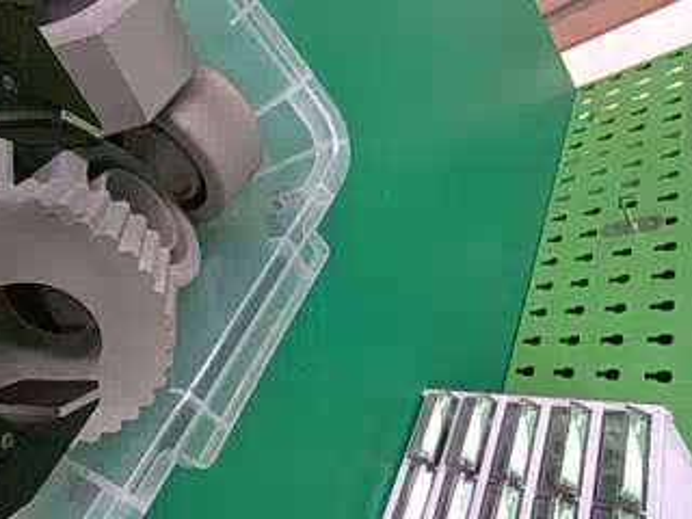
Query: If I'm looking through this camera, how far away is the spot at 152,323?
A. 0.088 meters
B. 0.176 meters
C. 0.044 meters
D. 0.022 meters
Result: B
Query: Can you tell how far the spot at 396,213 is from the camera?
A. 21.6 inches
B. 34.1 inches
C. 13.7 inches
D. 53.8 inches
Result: A
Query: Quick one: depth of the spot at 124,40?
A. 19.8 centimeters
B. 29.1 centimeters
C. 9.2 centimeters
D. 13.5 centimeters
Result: A
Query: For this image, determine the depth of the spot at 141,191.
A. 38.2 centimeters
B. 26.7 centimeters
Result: B
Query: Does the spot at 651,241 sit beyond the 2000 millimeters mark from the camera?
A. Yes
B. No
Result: B
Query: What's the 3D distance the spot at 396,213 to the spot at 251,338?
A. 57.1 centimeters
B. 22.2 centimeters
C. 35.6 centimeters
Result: C
